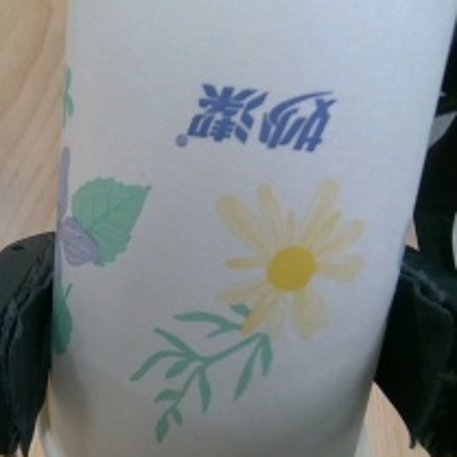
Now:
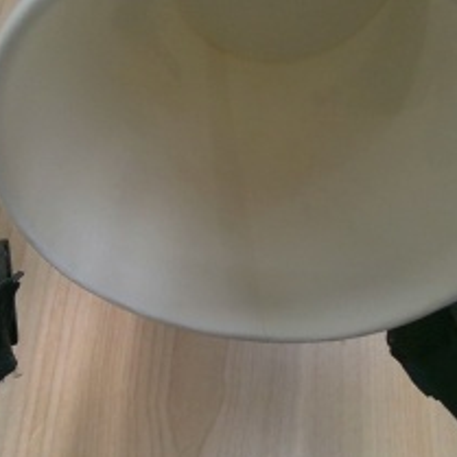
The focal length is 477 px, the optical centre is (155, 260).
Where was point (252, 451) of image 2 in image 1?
out of view
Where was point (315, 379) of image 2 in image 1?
out of view
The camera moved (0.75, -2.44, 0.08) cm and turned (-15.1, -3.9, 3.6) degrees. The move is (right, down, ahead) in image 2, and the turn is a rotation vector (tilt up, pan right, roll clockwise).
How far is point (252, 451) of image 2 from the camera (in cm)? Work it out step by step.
In image 1: out of view, so can't triangulate
Depth by eye ≈ 18.3 cm
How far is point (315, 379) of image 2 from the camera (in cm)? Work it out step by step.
In image 1: out of view, so can't triangulate
Depth by eye ≈ 19.7 cm
